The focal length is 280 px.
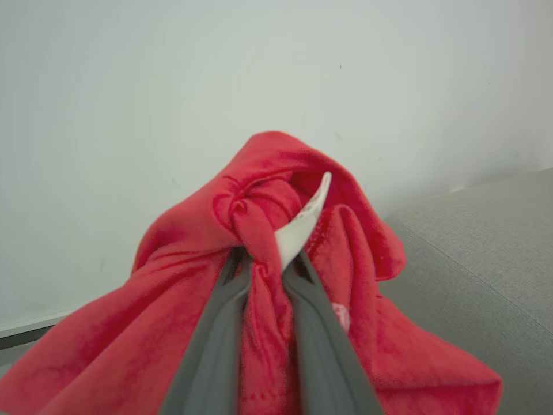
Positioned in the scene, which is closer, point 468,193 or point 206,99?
point 206,99

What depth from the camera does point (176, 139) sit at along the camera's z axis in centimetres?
59.4

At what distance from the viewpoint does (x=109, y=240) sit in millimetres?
633

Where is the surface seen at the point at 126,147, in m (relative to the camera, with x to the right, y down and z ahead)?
(-0.307, -0.123, 0.560)

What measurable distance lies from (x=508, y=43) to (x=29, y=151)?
4.123 feet

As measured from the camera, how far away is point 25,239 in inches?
21.74

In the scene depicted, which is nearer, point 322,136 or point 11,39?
point 11,39

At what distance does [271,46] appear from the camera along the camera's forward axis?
1.930 feet

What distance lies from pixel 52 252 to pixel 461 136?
1222 mm

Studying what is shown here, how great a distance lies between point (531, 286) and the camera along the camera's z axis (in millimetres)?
440

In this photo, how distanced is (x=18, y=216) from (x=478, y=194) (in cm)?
100.7

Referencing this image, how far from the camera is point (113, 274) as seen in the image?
67.5 centimetres

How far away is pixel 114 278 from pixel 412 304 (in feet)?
2.29

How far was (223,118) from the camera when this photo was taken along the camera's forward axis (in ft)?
2.02

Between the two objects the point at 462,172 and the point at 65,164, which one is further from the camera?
the point at 462,172

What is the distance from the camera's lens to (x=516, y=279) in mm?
456

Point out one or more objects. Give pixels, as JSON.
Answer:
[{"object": "clothing", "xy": [167, 322]}]

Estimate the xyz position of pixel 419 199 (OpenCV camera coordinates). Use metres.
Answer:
(0.512, -0.029, 1.029)
